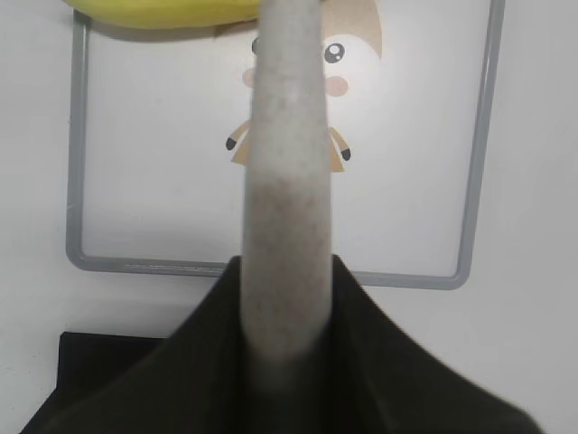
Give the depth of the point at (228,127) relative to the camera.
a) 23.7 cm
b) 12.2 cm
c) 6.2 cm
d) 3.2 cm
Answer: a
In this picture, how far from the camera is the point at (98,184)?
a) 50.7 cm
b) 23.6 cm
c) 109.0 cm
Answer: b
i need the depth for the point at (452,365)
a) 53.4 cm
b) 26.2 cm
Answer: b
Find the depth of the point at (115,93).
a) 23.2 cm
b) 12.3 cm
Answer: a
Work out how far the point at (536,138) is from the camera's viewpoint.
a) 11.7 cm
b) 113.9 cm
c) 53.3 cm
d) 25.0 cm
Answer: d
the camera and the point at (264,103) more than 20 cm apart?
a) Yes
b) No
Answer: b
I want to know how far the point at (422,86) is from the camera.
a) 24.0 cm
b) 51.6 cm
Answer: a
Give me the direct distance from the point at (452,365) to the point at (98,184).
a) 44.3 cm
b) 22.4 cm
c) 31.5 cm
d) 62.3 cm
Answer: b
